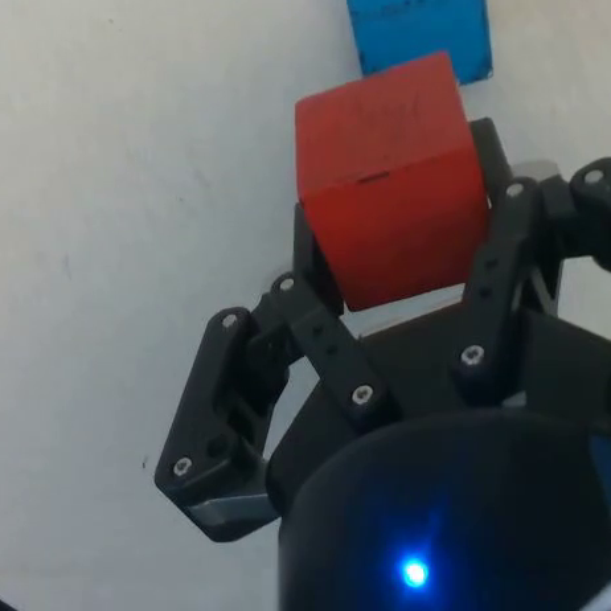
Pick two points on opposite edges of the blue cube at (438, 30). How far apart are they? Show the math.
Real span ≈ 5.0 cm
Opposite edges: (352, 30), (488, 30)
Span in pixels = 488 − 352 = 136 px
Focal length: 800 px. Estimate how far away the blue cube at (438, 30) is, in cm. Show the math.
Distance = focal length × real span ÷ span in pixels = 800 × 5.0 ÷ 136 = 29.4 cm
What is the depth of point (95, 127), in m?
0.389
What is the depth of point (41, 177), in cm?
40.9
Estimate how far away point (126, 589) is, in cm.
66.8
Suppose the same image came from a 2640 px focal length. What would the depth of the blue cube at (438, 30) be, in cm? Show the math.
Distance = focal length × real span ÷ span in pixels = 2640 × 5.0 ÷ 136 = 97.1 cm
